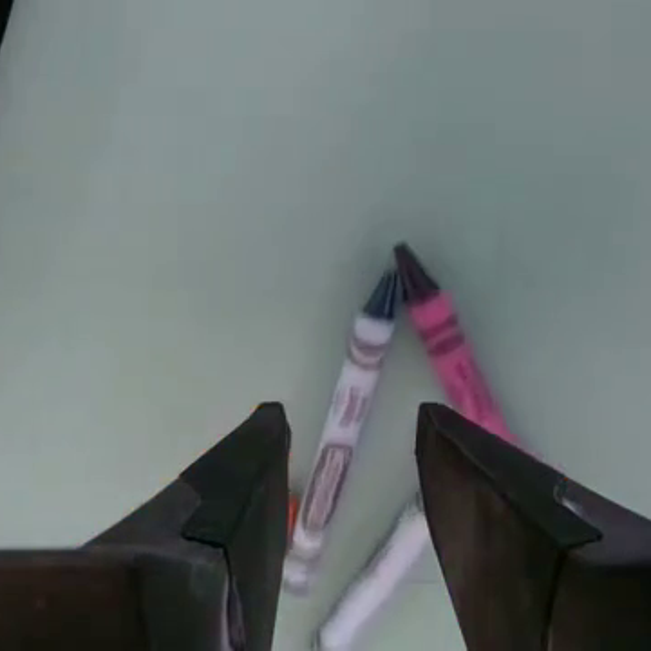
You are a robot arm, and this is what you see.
In the gripper's frame, the magenta crayon at (427, 301) sits relative to its pointing line, up or down, at 0.015 metres up.
Taken left-right from the claw, the magenta crayon at (427, 301) is located 0.019 metres right.
The approach-axis offset between the TCP and the magenta crayon at (427, 301) is 0.033 metres.
